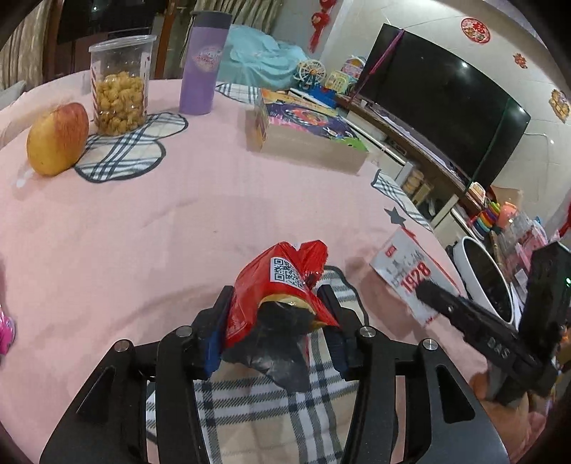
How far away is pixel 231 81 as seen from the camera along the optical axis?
1.390m

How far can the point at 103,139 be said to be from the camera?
0.706 feet

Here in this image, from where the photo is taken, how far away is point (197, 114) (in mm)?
327

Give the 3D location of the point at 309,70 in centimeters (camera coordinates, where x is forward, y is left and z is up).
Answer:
(144.8, -28.9, 138.0)

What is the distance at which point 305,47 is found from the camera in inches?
60.76

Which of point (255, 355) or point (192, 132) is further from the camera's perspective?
point (192, 132)

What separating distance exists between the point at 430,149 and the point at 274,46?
159.2cm

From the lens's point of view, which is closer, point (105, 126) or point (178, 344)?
point (178, 344)

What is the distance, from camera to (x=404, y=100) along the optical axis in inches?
43.31

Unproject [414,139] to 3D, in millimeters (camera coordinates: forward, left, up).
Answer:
(1120, -901, 617)

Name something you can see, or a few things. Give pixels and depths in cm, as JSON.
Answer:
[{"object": "red wrapper", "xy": [275, 296], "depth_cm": 8.3}]

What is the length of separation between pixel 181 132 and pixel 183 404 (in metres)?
0.319

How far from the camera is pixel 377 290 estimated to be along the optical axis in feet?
0.632

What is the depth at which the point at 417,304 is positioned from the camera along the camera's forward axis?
0.157m

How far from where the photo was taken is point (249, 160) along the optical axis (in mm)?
265

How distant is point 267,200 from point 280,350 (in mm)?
166

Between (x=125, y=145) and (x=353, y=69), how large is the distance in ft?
6.244

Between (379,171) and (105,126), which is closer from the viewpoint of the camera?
(105,126)
